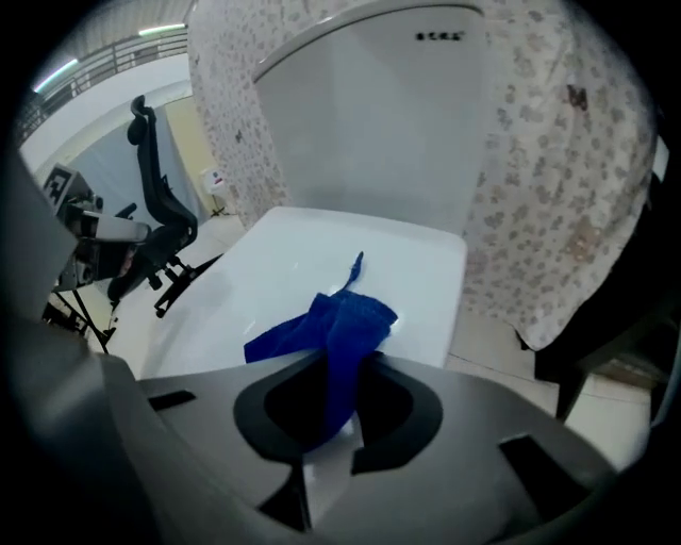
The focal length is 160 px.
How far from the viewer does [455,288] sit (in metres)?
0.131

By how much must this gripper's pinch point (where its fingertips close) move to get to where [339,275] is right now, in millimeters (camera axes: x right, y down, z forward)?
(5, -48, 66)

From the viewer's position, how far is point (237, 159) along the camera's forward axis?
0.715 metres

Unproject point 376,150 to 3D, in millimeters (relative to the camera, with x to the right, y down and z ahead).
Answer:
(45, -157, 179)

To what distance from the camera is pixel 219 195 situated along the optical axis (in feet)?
5.151

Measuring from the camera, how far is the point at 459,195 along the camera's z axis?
0.164 meters

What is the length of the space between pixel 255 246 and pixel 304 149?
18.3 cm

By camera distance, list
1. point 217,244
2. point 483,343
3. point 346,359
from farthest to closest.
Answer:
point 217,244 → point 483,343 → point 346,359

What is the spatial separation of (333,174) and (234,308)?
9.64 inches

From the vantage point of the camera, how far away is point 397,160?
0.175 m

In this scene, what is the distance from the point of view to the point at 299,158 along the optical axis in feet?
0.806

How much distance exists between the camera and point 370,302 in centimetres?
10.2

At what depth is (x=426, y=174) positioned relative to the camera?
17.0 centimetres

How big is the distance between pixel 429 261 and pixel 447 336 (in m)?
0.077

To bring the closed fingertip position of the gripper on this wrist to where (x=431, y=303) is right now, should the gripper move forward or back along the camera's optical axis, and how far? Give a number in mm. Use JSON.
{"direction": "forward", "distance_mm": 23}

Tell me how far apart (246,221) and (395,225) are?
1349mm

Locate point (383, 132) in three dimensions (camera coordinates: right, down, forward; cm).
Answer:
(5.1, -16.9, 15.8)

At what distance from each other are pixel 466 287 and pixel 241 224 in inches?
71.79

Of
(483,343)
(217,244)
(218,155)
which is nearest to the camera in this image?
(483,343)

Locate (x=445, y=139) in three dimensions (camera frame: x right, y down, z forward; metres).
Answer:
(0.115, -0.144, 0.130)

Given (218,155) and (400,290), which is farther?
(218,155)

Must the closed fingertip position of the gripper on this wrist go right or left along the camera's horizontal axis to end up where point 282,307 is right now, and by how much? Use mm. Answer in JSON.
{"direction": "left", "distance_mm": 57}

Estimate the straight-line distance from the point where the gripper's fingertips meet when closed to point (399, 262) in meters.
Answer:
0.108

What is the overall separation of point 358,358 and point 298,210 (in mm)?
263

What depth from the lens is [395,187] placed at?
0.668 feet

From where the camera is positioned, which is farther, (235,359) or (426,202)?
(426,202)

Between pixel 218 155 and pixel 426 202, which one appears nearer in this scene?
pixel 426 202
